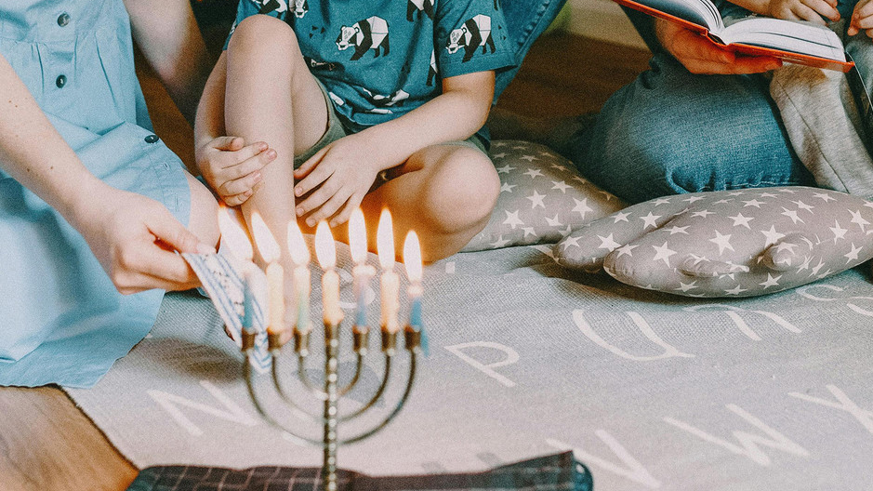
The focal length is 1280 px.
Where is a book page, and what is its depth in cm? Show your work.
Location: (787, 36)
Endpoints: (726, 28), (844, 48)
Apparent size = sqrt((844 - 726)**2 + (48 - 28)**2) = 120 px
Real size ~ 13.2 cm
Distance from the camera = focal length * real size / apparent size = 1280 * 13.2 / 120 = 140.8 cm
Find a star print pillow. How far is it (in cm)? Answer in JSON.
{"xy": [735, 239], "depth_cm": 138.0}
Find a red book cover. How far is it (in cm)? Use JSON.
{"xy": [734, 45], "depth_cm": 137.6}
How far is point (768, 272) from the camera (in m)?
1.376
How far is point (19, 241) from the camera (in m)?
1.254
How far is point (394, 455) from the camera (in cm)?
113.4
